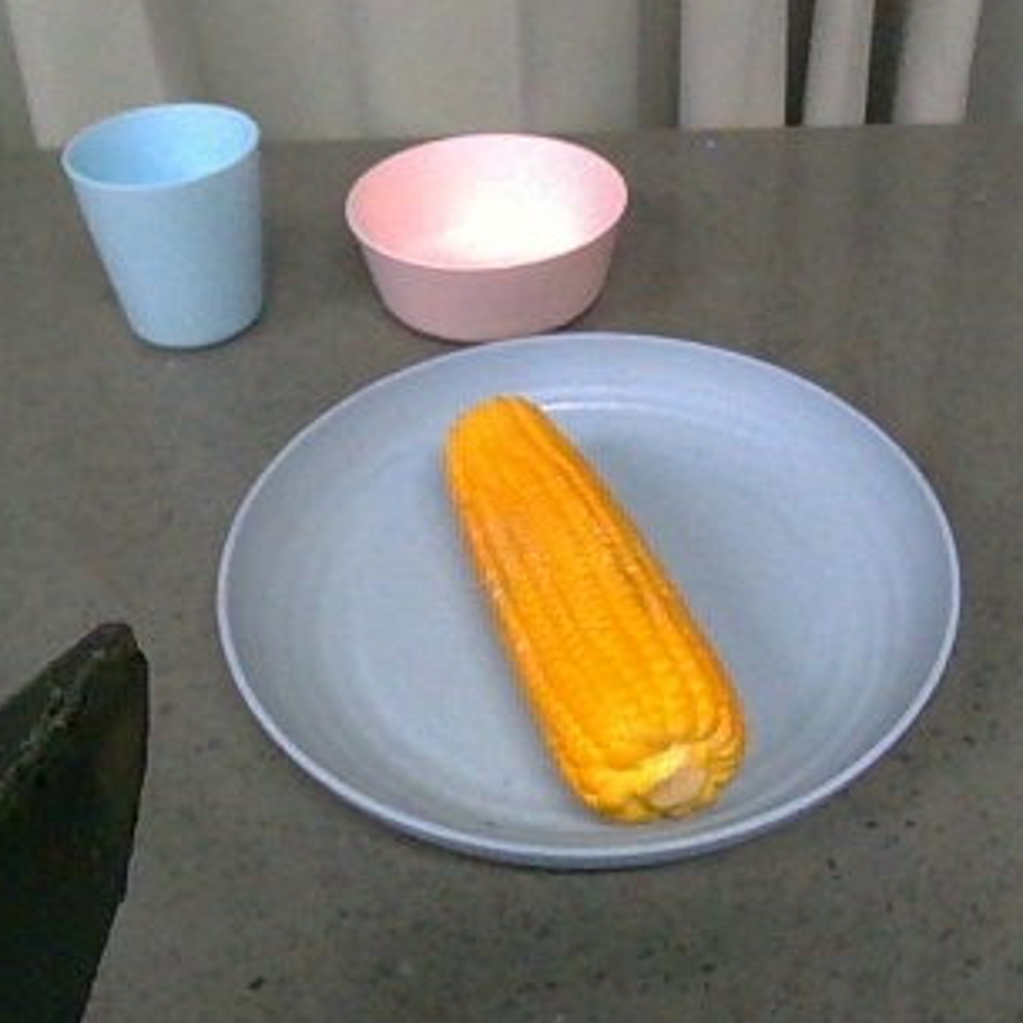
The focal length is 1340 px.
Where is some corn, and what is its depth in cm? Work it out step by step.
Pixel: (625, 682)
Edges: (506, 648), (662, 570)
Span in pixels = √((662 - 506)² + (648 - 570)²) = 174 px
Actual span ≈ 4.9 cm
Distance = focal length · actual span / span in pixels = 1340 · 4.9 / 174 = 37.7 cm
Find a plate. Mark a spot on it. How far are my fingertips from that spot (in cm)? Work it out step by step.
Where the fingertips would meet: at (689, 654), depth ≈ 10.0 cm
Plate: at (803, 538), depth ≈ 44.5 cm
Ahead = object depth - fingertip depth = 44.5 - 10.0 = 34.5 cm
Right of the fingertips ≈ 6.5 cm
Down from the fingertips ≈ 3.9 cm
Distance = √(ahead² + right² + down²) = √(34.5² + 6.5² + 3.9²) = 35.3 cm
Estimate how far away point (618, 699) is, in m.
0.345
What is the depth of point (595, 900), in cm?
34.2
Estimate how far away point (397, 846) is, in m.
0.355
